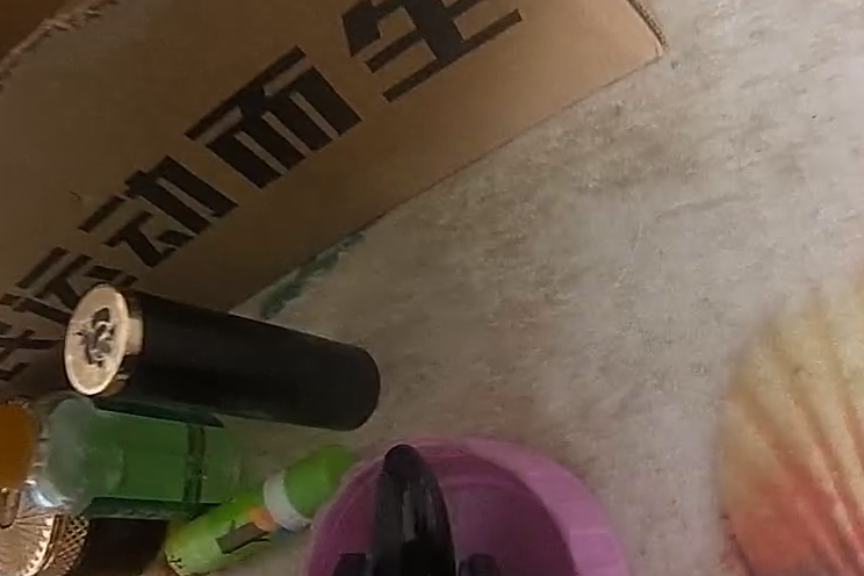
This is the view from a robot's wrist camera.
### If the cardboard box at (166, 13) were slid sideways to the farther side edge of the photo, which edge would it reach, left or right?
right

### If a hook dragged the cardboard box at (166, 13) horizontally until it lined up with the picture's centre, would it move right or left?
right

### Rotate the picture 90 degrees anticlockwise: which edge, top or bottom, is the black cylinder at (128, 344) now closer to?
bottom

